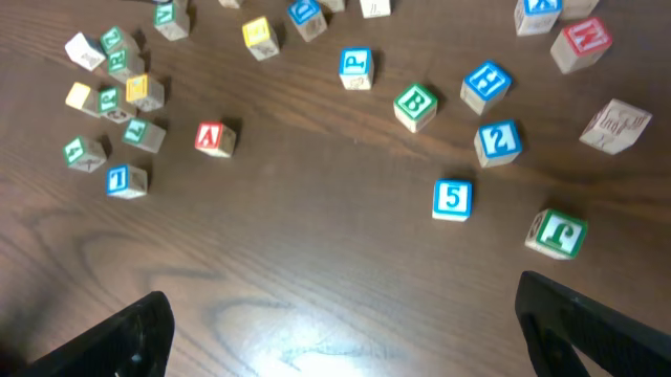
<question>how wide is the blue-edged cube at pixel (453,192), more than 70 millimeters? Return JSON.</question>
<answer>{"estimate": false}</answer>
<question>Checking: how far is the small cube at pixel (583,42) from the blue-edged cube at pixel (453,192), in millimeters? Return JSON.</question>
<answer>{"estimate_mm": 172}</answer>
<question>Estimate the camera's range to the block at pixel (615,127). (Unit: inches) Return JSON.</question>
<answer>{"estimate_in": 10.6}</answer>
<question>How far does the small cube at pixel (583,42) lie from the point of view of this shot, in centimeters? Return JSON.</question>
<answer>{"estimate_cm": 29.0}</answer>
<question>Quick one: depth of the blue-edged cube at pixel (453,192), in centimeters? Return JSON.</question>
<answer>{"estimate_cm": 29.0}</answer>
